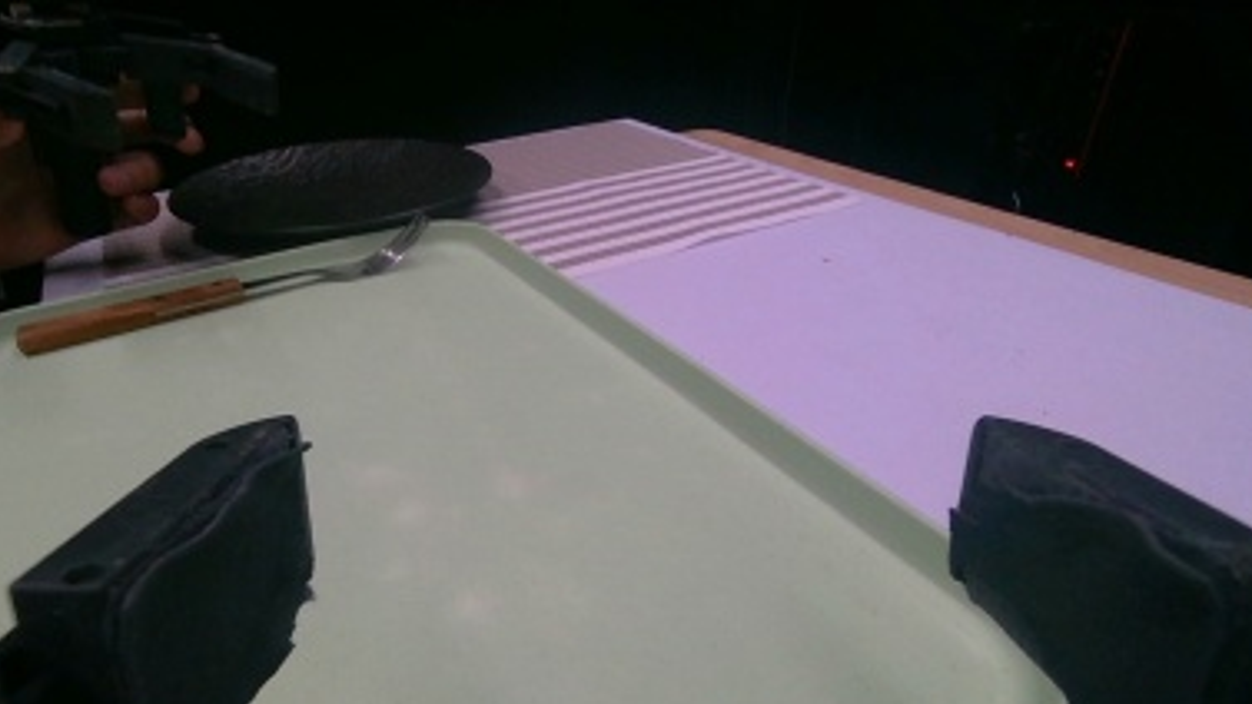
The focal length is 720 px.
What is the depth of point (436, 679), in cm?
17.4
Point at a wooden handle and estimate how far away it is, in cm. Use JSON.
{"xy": [54, 333], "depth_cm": 32.6}
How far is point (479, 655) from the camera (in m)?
0.180
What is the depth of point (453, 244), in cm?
42.2
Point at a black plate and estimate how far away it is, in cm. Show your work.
Location: (310, 190)
Opposite edges: (178, 213), (486, 162)
Apparent size = sqrt((486 - 178)**2 + (213 - 162)**2) = 312 px
True size ~ 20.1 cm
Distance = focal length * true size / apparent size = 720 * 20.1 / 312 = 46.4 cm
